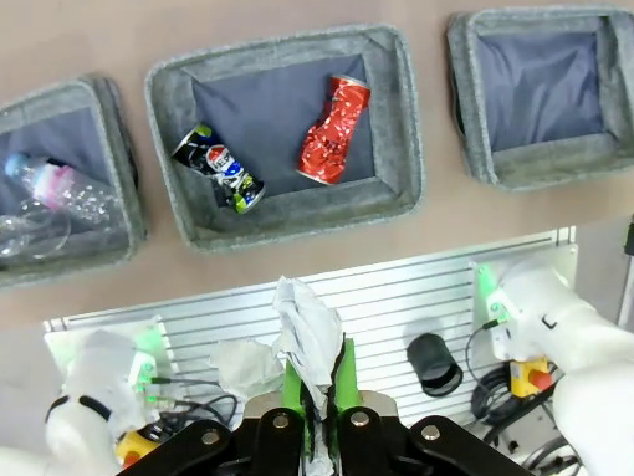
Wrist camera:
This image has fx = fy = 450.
In this image, the depth of the point at (51, 424) is roughly 0.558 meters.
The estimated depth of the point at (566, 260) from the camera is 0.812 meters.
Measured from the camera, the wad at (306, 326) is 0.132 meters away.
The point at (328, 6) sits 0.495 meters from the camera.
